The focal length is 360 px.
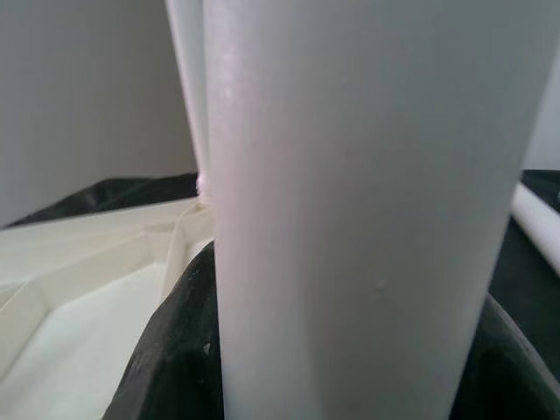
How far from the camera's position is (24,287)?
12.85 inches

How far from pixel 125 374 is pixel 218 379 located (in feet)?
0.049

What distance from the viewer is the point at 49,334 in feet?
0.969

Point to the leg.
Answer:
[350,218]

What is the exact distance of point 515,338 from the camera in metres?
0.060

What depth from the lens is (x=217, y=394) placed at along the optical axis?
0.199ft

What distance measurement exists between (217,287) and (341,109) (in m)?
0.036

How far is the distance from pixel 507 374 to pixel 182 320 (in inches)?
2.14

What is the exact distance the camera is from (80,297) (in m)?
0.333

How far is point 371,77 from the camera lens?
44mm

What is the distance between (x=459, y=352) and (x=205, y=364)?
0.042m

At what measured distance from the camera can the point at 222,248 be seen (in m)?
0.056

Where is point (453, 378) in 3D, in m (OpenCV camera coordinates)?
(0.029, 0.029, 0.058)

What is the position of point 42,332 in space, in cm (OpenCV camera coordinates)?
(-20.1, 10.8, 29.7)

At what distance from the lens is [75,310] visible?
1.044ft
